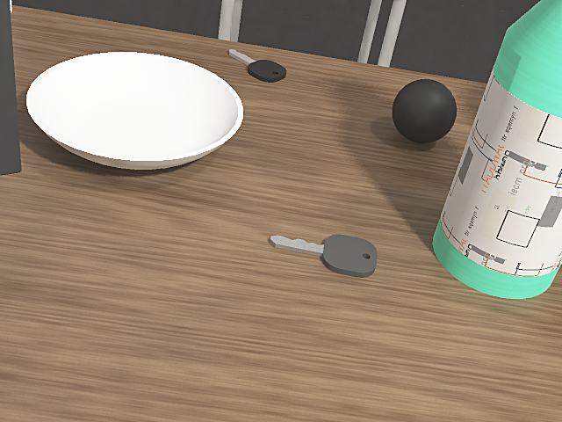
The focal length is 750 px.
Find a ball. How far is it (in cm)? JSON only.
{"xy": [424, 111], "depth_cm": 44.7}
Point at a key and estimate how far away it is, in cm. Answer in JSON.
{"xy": [336, 253], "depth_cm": 37.0}
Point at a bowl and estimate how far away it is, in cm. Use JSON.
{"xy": [134, 109], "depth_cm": 44.7}
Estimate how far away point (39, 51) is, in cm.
49.5
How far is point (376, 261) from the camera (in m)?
0.37
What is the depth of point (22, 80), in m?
0.46
